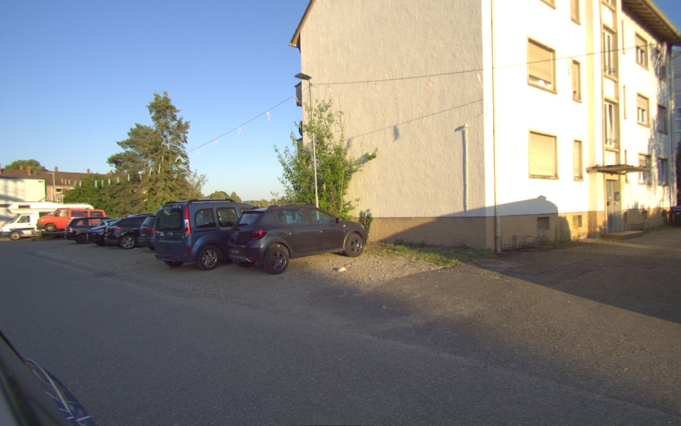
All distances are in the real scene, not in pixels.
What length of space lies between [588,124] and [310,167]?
10.5m

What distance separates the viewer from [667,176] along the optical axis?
755 inches

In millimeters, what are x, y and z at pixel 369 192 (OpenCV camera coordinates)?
(1303, -690, 13337)

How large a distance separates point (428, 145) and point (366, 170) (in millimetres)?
3078

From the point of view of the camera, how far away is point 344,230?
9.60m

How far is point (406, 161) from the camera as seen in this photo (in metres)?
11.8

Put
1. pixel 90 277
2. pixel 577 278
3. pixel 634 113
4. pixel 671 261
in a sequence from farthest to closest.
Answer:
1. pixel 634 113
2. pixel 90 277
3. pixel 671 261
4. pixel 577 278

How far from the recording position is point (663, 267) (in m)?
7.17

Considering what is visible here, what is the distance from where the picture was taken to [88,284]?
26.8 ft

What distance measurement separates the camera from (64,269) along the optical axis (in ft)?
35.3

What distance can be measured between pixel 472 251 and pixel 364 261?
2.83 m

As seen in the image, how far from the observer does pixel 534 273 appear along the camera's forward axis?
6708mm

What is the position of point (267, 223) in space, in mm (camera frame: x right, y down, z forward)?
(-1569, 268, 8270)

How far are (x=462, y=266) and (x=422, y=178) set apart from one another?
14.0 ft

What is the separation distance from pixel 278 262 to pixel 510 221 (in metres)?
6.64

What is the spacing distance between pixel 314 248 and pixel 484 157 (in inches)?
200

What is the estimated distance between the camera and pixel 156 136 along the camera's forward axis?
179 feet

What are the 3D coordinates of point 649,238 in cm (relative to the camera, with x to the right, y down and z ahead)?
(1087, 88, 1225)

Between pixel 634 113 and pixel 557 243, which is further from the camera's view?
pixel 634 113

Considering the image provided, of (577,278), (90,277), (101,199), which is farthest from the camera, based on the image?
(101,199)

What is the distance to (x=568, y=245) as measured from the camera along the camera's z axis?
1062 cm

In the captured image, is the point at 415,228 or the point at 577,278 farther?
the point at 415,228

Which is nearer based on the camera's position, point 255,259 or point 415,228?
point 255,259
